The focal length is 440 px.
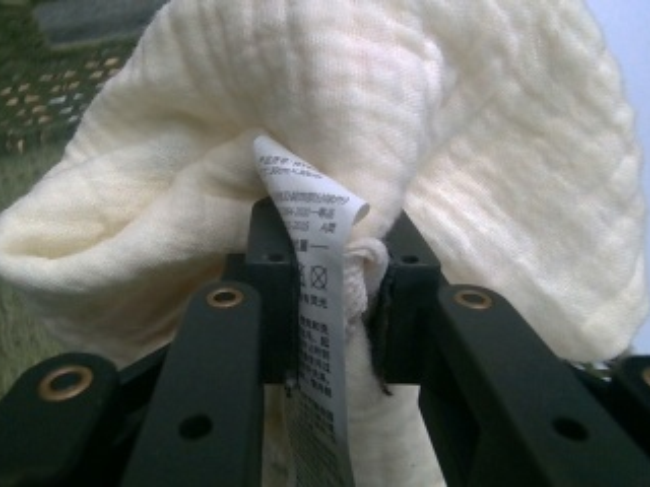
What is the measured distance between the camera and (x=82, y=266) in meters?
0.095

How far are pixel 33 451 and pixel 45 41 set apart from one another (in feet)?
0.875

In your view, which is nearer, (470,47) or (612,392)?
(612,392)

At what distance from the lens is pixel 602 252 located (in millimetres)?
116

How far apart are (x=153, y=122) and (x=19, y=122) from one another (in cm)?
23.6

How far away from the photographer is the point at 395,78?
0.093m

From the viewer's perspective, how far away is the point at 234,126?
0.339ft

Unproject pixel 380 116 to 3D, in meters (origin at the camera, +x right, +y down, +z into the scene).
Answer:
(0.011, -0.026, 0.092)

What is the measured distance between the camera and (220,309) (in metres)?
0.070

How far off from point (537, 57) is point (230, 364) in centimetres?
10.2

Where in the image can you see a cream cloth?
(433, 153)

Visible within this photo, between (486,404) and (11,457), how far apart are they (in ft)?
0.190

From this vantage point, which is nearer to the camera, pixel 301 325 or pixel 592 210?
pixel 301 325

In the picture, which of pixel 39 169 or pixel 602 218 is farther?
pixel 39 169

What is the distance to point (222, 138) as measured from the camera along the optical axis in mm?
106

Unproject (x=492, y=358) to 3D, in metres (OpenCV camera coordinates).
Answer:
(0.024, 0.016, 0.064)

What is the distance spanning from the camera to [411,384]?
0.088 meters

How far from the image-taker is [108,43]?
0.256 metres
